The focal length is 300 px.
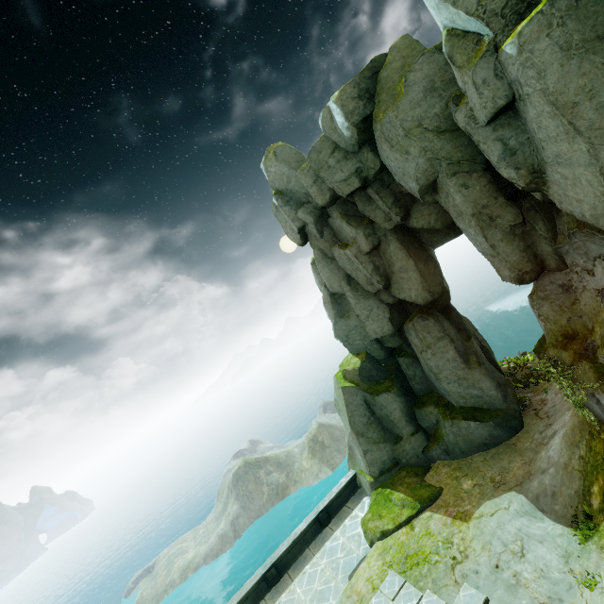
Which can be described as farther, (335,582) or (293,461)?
(293,461)

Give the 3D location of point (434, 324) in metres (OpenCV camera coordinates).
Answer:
(6.89, 1.15, 15.69)

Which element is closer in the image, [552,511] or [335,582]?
[552,511]

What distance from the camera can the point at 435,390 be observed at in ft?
55.2

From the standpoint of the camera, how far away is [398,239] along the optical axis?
1459 cm

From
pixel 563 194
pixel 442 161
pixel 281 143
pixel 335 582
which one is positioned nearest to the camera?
pixel 563 194

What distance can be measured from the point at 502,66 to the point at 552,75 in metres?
1.21

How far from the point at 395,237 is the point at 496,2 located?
8898 millimetres

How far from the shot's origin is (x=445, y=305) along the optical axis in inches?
647

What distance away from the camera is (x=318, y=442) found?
49156 mm

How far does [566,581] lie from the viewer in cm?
811

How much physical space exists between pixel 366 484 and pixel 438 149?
672 inches

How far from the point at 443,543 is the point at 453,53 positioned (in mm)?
15647

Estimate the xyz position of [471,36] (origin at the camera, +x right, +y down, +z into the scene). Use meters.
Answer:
(3.88, -6.08, 6.91)

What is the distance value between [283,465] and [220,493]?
721 inches

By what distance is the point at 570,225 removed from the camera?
26.6 ft

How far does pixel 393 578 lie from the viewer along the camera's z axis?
11.0 m

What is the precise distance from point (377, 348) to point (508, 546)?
10.5 m

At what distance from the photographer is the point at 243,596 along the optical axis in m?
14.9

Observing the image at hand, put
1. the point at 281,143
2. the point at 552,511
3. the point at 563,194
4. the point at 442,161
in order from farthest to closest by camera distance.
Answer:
the point at 281,143 → the point at 552,511 → the point at 442,161 → the point at 563,194

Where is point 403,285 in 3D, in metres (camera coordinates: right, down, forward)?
(5.19, -0.85, 15.46)

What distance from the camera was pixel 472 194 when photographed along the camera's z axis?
9234mm

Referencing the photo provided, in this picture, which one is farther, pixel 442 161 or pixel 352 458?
pixel 352 458
